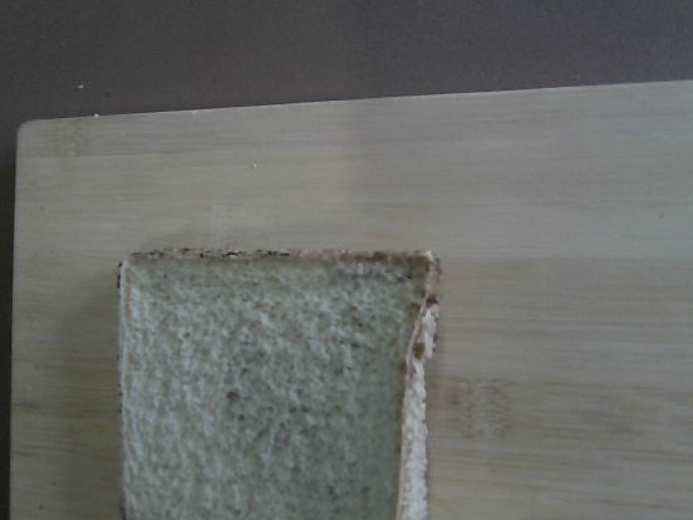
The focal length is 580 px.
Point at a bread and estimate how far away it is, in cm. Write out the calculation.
Position in the image: (256, 387)
Edges: (122, 404), (425, 407)
Apparent size = √((425 - 122)² + (407 - 404)²) = 303 px
Physical size ≈ 8.2 cm
Distance from the camera = focal length · physical size / apparent size = 580 · 8.2 / 303 = 15.7 cm
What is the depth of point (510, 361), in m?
0.18
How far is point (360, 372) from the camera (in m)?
0.15
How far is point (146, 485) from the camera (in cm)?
15.5
